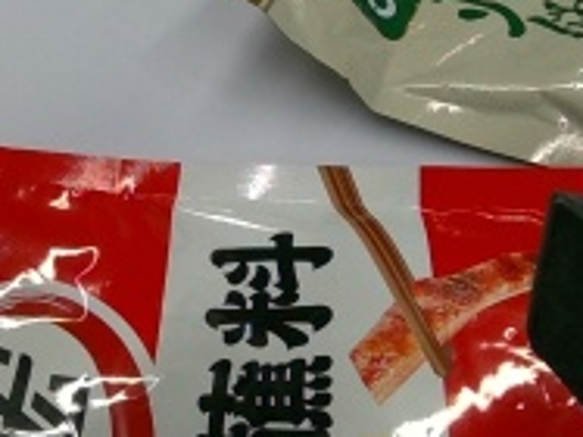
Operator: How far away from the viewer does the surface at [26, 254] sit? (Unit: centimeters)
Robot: 15.5
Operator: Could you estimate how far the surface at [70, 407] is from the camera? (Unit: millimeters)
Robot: 138
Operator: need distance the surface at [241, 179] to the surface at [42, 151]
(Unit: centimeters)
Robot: 5.3
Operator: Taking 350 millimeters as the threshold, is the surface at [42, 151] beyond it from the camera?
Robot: No
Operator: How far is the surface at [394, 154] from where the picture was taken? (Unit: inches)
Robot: 7.3
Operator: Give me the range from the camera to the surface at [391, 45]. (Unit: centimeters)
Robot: 19.9
